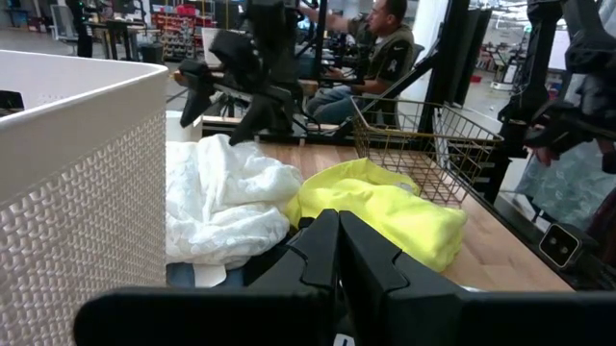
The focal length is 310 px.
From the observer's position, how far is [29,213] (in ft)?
0.348

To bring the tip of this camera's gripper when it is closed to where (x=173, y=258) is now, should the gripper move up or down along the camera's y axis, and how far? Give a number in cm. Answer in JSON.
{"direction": "down", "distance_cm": 6.3}

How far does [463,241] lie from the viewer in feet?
1.464

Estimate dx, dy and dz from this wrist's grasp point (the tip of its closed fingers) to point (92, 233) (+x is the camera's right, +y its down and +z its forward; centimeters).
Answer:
(-11.1, 0.8, 3.4)

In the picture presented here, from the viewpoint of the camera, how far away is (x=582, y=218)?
2.146m

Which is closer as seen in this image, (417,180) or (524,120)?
(417,180)

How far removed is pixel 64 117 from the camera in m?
0.110

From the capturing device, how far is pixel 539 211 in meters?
2.469

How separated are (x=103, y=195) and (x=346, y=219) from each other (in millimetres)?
121

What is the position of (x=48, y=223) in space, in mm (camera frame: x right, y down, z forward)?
(-98, 18, 116)

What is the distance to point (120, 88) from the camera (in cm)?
14.4

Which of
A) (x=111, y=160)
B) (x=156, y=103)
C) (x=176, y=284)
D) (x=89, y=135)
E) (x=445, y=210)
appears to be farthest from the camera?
(x=445, y=210)

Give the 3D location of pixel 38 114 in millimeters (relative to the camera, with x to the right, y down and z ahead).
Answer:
(-86, -19, 98)

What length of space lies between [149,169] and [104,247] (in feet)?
0.178

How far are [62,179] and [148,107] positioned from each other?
72 mm

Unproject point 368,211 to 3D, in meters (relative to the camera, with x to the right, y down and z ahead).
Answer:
(0.071, 0.045, 0.383)

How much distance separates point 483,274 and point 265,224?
0.909 ft

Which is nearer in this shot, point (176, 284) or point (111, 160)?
point (111, 160)

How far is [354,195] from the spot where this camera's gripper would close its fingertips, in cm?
29.0

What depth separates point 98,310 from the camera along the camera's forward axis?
35 millimetres

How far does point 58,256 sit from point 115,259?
0.155 ft

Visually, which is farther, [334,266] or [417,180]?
[417,180]

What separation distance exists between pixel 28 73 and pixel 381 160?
611mm

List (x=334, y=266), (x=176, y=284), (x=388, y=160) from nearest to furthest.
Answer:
(x=334, y=266), (x=176, y=284), (x=388, y=160)

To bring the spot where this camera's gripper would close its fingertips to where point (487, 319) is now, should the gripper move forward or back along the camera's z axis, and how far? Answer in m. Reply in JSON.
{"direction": "back", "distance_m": 0.074}

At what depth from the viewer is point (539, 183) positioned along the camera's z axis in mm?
2498

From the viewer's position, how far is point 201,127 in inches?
27.58
